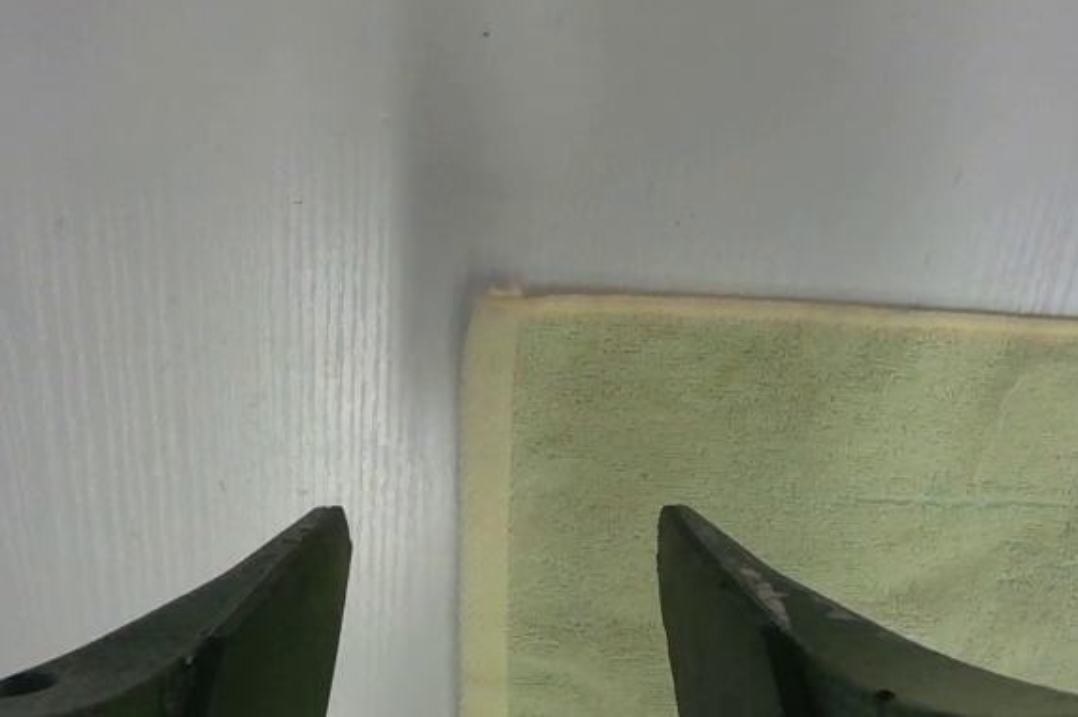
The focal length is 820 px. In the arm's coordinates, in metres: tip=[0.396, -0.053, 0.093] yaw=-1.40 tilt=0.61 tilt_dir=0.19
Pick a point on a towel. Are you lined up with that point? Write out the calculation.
Towel: at (1012, 480)
Going straight down, the gripper lands at: (506, 407)
Offset right in the picture ≈ 0.146 m
Offset up in the picture ≈ -0.022 m
Picture right, in the arm's axes = (cos(yaw), sin(yaw)) = (cos(-1.40), sin(-1.40)) = (0.170, -0.985)
Picture up, in the arm's axes = (-sin(yaw), cos(yaw)) = (0.985, 0.170)
Move = offset right × picture right + offset up × picture up = 0.146 × (0.170, -0.985) + (-0.022) × (0.985, 0.170) = (0.003, -0.148) m
New position = tip + move = (0.396, -0.053) + (0.003, -0.148) = (0.399, -0.201) m
Distance to move = √(0.003² + (-0.148)²) = 0.148 m
Lined up (within 0.02 m)? 0.148 ≥ 0.02, so no
